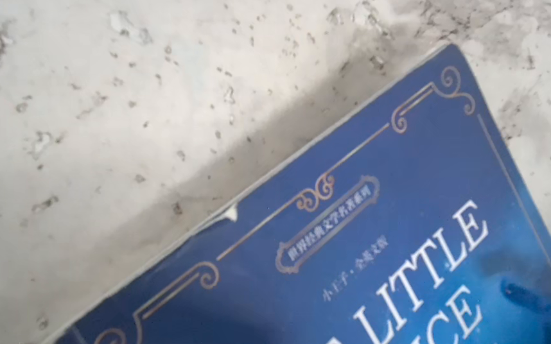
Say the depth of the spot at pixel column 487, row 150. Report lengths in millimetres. 155
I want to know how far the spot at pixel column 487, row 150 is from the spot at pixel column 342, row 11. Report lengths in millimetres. 70
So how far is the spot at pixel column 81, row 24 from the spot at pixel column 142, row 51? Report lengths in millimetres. 17
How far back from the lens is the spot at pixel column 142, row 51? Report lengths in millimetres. 122
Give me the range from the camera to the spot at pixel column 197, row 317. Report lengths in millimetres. 96
